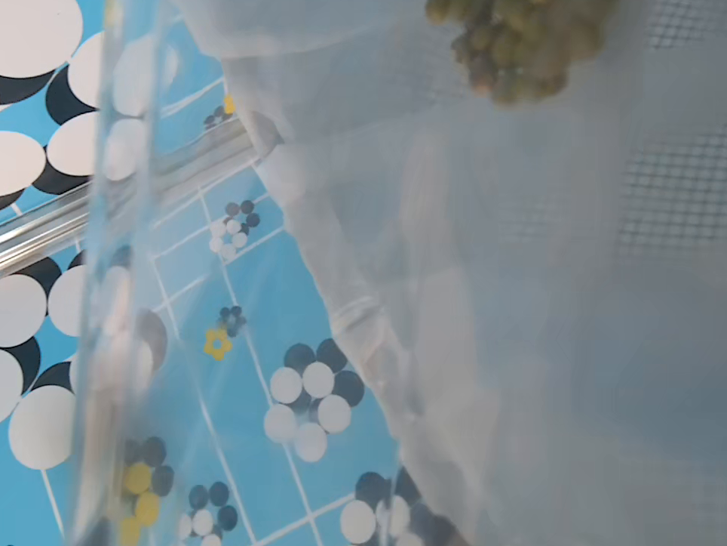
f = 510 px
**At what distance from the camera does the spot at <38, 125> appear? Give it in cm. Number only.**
43.4

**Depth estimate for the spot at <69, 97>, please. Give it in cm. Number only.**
42.9

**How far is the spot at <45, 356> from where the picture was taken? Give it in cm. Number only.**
47.4

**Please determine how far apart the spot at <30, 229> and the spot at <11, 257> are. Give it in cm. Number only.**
3.6

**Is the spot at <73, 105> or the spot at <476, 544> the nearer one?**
spot at <476, 544>

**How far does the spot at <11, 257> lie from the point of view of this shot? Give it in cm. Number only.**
49.3

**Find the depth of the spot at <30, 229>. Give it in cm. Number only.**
50.3

